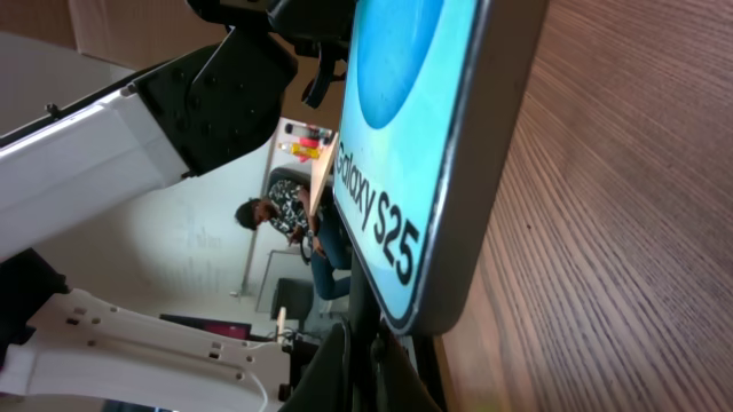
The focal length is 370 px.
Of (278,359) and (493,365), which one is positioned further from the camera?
(278,359)

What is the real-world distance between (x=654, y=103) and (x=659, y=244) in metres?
0.084

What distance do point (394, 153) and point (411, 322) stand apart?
0.089 feet

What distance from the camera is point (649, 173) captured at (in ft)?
0.694

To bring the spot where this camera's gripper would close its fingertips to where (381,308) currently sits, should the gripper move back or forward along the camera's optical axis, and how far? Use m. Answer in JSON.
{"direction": "back", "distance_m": 0.031}

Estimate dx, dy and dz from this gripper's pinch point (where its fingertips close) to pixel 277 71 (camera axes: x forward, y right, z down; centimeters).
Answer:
(9.2, -4.3, -10.2)

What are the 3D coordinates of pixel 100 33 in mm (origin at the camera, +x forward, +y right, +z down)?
(611, -437, -285)

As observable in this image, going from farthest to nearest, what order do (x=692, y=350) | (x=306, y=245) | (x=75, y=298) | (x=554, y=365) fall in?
(x=306, y=245)
(x=75, y=298)
(x=554, y=365)
(x=692, y=350)

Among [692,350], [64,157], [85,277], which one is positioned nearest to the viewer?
[692,350]

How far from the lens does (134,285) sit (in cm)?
309.9

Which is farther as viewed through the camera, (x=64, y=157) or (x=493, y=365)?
(x=493, y=365)

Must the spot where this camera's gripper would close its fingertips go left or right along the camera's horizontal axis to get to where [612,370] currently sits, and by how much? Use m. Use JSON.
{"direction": "right", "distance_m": 0.143}

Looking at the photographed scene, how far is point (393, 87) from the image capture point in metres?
0.066

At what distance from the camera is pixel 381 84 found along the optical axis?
72 mm

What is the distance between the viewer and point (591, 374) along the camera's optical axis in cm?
22.3

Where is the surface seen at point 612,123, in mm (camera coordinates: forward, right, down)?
(242, 164, -54)

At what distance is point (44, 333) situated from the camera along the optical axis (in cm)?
26.1

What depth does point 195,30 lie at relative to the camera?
61.4 cm

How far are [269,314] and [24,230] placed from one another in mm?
3376

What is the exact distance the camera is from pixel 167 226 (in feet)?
9.158

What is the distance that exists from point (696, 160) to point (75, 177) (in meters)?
0.331

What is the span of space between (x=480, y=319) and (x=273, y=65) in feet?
0.905

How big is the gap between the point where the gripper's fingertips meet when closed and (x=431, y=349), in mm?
336

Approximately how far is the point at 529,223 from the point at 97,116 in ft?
0.980

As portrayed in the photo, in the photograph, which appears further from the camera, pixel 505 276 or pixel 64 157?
pixel 505 276

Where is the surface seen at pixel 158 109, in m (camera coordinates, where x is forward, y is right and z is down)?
(0.189, -0.105, -0.049)

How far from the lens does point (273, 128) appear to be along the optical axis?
0.675 feet
